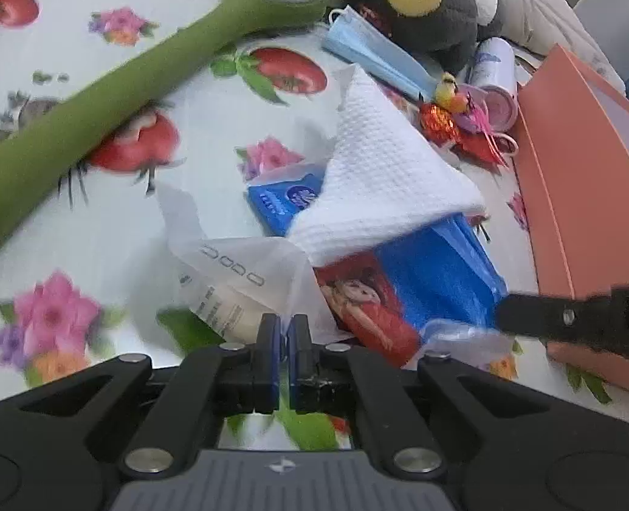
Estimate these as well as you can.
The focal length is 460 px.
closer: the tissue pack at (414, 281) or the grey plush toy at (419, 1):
The tissue pack.
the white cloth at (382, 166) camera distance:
22 cm.
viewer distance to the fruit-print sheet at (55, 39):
27 cm.
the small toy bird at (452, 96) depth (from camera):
40 cm.
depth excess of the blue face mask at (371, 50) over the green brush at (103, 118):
18 cm.
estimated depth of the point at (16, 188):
18 cm.
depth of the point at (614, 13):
163 cm.
